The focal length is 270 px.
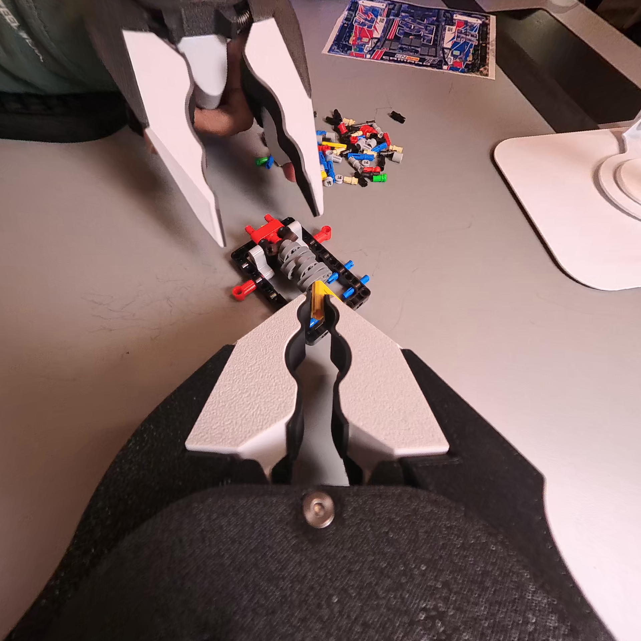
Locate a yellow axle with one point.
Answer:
[317, 298]

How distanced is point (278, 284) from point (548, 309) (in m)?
0.190

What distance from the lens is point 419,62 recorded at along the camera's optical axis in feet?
1.048

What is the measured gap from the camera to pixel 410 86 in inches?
11.76

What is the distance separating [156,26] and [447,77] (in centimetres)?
31.2

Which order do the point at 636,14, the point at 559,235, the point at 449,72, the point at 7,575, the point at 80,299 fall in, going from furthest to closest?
the point at 636,14, the point at 449,72, the point at 559,235, the point at 80,299, the point at 7,575

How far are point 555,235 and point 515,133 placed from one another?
13.3 centimetres

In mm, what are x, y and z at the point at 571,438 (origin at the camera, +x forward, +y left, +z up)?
(154, -144, -68)

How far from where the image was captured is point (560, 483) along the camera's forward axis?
0.145 metres

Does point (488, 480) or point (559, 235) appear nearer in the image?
point (488, 480)

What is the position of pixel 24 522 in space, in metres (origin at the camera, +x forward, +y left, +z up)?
(0.135, 0.149, -0.102)

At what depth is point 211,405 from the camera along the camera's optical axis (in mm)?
74

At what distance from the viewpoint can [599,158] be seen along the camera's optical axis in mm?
247

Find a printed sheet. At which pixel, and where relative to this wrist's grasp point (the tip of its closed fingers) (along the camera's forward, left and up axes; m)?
(412, 34), offset (0.193, -0.119, 0.353)

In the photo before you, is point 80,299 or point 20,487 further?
point 80,299

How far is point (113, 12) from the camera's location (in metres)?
0.124

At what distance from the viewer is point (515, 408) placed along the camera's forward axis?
0.528 ft

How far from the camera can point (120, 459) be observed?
6.1 cm

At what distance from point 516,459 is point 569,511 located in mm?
134
